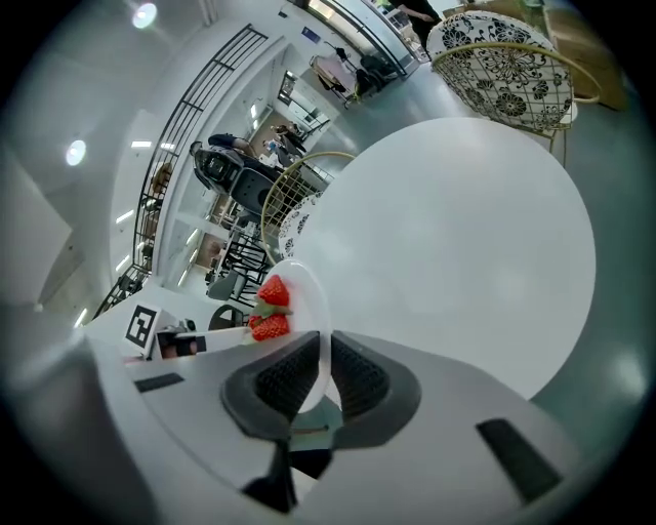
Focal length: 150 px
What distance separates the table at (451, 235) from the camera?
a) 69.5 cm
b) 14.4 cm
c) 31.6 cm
b)

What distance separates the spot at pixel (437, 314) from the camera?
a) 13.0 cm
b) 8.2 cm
a)

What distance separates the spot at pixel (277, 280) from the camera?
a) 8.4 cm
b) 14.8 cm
b)

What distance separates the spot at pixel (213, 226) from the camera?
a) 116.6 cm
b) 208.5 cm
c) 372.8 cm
c)

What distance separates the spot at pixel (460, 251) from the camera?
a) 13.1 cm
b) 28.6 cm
a)

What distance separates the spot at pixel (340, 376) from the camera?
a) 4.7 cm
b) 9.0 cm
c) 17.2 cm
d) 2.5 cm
b)

